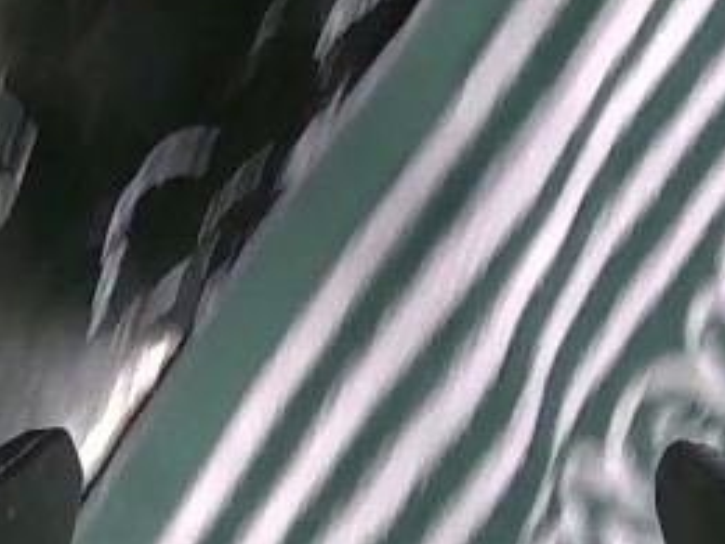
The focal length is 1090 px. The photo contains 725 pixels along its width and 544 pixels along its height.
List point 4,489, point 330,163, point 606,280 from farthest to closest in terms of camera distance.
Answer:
point 606,280 → point 330,163 → point 4,489

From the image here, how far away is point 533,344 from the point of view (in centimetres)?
24.0

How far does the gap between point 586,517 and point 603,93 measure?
0.324 ft

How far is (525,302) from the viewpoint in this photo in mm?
237

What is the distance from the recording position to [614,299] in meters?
0.24

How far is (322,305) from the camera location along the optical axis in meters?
0.22

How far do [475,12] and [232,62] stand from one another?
0.163 ft

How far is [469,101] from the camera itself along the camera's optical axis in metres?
0.22

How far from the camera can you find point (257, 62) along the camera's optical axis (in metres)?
0.21

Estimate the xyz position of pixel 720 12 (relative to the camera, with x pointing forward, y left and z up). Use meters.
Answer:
(0.235, -0.077, 0.055)

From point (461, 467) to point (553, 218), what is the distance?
0.06 meters

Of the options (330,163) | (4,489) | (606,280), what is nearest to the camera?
(4,489)

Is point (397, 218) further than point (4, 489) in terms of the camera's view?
Yes

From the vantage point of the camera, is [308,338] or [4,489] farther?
[308,338]

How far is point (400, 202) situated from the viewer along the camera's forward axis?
224 mm

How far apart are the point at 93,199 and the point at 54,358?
0.105 ft

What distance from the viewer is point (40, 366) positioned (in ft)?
0.69

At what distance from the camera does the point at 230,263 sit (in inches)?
8.53

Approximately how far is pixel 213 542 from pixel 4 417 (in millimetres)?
51

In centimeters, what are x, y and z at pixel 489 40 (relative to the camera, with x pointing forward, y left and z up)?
(22.1, -2.6, 4.6)

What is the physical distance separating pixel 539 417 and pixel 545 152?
6.0cm

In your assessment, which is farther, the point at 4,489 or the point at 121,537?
the point at 121,537

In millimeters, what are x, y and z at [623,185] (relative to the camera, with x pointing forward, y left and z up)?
(237, -57, 19)
